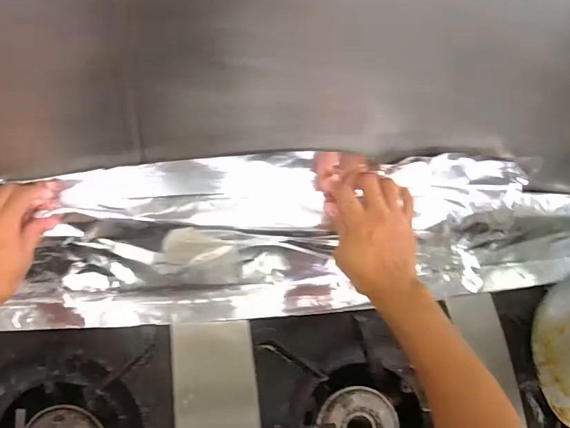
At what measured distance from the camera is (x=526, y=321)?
621mm

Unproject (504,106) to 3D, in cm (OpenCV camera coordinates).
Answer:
(59.8, -28.8, 100.1)

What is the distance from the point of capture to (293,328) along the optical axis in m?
0.529

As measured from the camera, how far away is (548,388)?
0.517m

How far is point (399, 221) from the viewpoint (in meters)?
0.449

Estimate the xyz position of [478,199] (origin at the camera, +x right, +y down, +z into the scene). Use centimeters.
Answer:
(27.5, -2.5, 55.2)

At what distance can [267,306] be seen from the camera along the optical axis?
538 mm

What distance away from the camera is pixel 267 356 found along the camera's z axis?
0.503m

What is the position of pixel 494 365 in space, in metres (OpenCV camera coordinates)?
(0.326, 0.209, 0.551)

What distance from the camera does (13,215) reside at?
34.7 centimetres

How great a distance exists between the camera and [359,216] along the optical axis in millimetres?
438

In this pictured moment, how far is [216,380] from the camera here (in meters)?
0.466
